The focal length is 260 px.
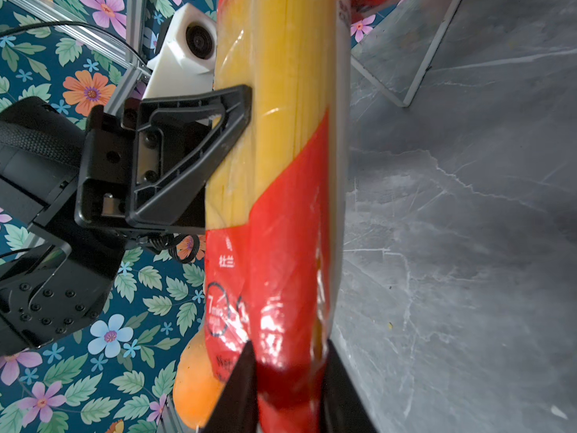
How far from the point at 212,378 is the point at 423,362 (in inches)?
6.18

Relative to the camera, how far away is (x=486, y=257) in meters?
0.193

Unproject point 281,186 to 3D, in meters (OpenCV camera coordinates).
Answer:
(-0.002, -0.008, 0.072)

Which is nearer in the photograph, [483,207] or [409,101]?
[483,207]

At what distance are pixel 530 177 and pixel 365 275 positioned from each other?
6.12 inches

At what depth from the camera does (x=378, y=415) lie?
22.2 centimetres

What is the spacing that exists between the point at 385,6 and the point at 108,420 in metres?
0.842

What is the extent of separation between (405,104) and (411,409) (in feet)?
0.945

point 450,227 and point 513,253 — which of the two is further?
point 450,227

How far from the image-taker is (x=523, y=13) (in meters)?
0.228

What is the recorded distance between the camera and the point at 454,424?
0.179m

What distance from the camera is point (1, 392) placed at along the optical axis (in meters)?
0.529

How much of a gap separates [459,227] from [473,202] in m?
0.022

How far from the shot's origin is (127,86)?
0.684 meters

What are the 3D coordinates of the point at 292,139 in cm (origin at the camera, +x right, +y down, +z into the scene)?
(0.1, -2.1, 7.3)

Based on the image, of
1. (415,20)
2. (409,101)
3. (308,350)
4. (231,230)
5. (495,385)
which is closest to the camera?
(308,350)

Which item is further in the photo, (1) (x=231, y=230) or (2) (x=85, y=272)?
(2) (x=85, y=272)

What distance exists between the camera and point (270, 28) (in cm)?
7.7

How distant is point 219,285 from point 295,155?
58 millimetres

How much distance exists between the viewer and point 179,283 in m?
0.727

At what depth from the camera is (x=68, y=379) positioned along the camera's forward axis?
0.582m

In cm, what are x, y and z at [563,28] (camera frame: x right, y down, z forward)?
(21.5, -13.8, 19.7)

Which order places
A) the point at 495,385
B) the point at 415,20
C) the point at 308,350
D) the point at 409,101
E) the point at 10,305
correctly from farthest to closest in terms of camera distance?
the point at 415,20 > the point at 409,101 > the point at 10,305 > the point at 495,385 > the point at 308,350
